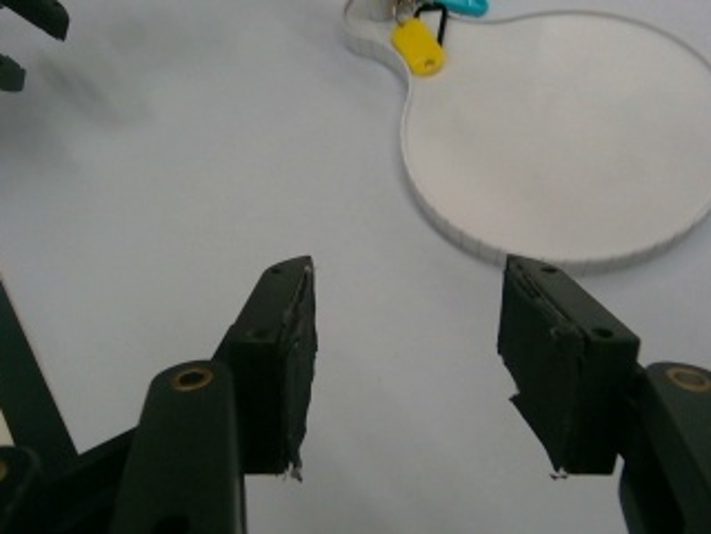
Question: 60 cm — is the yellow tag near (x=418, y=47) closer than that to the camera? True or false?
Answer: True.

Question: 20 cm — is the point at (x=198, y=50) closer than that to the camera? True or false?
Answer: False.

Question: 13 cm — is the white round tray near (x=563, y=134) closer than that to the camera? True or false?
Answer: False.

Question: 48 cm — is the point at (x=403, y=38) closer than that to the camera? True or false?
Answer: True.

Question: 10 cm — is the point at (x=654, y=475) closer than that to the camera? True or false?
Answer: True.

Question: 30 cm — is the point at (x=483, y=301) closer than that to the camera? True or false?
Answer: True.

